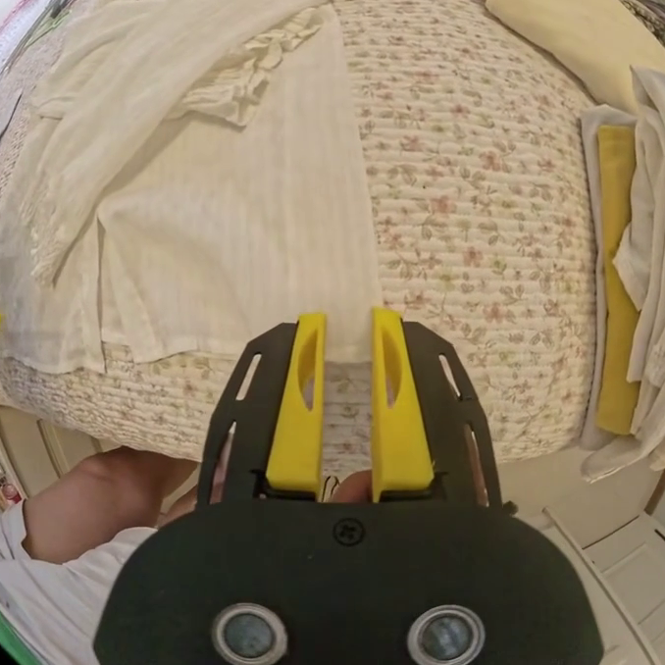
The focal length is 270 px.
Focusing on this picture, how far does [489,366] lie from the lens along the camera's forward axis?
0.213 meters

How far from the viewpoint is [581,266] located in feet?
0.612

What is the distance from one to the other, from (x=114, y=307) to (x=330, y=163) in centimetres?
25.5

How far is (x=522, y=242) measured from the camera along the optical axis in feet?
0.621

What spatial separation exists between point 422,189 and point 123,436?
428 millimetres

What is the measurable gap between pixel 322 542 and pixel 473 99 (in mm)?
304

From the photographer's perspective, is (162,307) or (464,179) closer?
(464,179)

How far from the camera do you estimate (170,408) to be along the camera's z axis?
25.2 cm

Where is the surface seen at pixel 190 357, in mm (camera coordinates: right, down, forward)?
(-132, 24, 238)

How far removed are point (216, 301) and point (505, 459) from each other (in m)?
0.320

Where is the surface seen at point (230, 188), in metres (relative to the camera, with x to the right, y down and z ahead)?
(-0.089, -0.121, 0.207)

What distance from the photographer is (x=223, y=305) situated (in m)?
0.223

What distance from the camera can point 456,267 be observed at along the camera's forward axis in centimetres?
20.1

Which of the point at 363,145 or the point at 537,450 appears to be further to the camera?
the point at 537,450

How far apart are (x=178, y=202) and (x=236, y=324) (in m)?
0.128

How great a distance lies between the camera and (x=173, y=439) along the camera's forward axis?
0.262 meters

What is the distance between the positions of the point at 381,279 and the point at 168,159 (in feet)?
0.774

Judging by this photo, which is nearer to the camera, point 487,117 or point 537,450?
point 487,117

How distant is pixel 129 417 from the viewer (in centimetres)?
26.3

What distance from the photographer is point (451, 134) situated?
178 mm

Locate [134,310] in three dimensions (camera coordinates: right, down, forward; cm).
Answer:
(-19.7, -1.9, 23.3)
